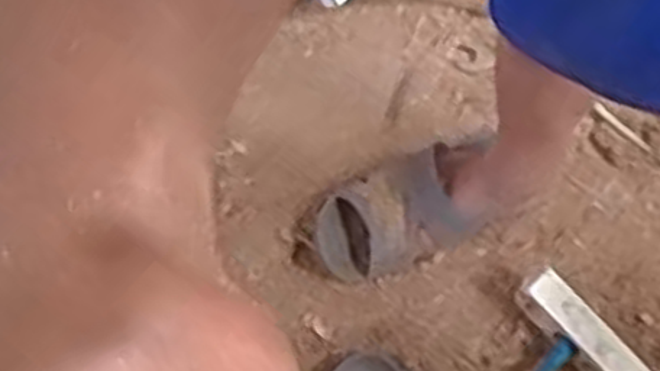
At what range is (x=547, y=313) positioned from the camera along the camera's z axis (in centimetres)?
111.9

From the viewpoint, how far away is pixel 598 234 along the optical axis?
3.932 ft

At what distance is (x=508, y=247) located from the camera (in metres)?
1.18

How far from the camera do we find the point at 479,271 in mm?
1174

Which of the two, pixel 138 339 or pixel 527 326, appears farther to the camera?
pixel 527 326

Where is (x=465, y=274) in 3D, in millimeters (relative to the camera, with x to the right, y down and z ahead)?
(155, 103, 1173)

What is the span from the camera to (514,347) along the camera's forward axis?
113.6 cm

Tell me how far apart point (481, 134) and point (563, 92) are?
11.63 inches

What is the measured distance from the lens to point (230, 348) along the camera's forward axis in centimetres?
11.7

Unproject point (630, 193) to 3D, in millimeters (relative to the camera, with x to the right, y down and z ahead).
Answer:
(347, 10, 1208)

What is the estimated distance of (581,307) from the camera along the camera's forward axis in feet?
3.63

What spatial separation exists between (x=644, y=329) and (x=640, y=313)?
0.062ft

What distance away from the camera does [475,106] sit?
124.4 cm

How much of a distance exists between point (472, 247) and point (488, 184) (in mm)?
124

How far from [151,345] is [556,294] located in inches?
41.04

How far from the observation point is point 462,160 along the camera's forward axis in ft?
3.84

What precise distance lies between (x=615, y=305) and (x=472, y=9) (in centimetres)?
39.4

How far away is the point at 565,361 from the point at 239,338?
3.450 feet

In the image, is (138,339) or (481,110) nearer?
(138,339)

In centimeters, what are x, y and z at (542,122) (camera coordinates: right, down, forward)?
(19.5, -5.7, 95.7)
